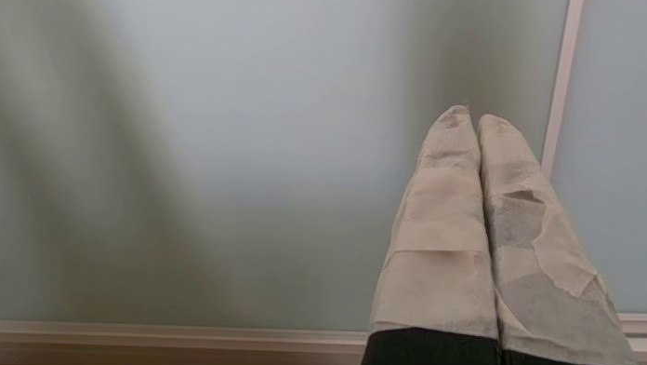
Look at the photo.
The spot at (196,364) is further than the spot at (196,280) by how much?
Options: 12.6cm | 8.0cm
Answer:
12.6cm
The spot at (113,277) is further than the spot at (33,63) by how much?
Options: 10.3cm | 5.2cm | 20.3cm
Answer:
20.3cm
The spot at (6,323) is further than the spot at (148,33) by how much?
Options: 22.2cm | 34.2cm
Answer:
34.2cm
